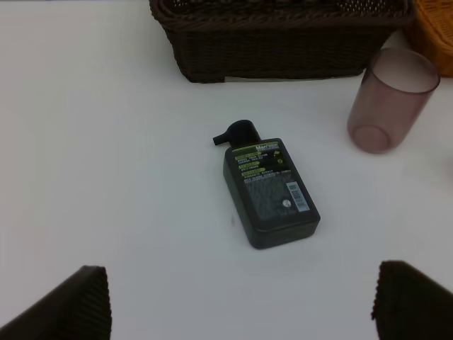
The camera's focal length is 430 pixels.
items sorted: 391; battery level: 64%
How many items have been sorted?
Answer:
391 items have been sorted.
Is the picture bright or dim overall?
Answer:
Fairly bright
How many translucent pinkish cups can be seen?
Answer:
There is one translucent pinkish cup.
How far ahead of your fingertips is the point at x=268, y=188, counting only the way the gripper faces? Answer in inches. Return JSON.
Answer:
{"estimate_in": 10.1}
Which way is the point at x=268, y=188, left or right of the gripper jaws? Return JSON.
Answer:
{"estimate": "right"}
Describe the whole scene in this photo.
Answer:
A dark green bottle with a black cap and a printed label lies on a white surface. Behind it are a dark woven basket and a translucent pinkish cup, with part of an orange-brown item at the upper right corner. Dark gripper tips show at the two lower corners.
